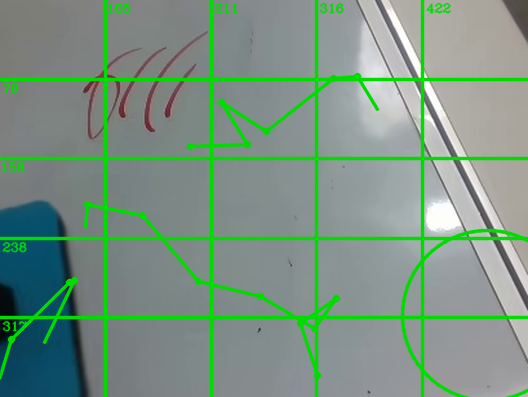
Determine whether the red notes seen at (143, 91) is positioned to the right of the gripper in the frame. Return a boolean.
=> False
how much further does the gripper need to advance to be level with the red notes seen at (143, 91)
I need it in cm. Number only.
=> 36.5
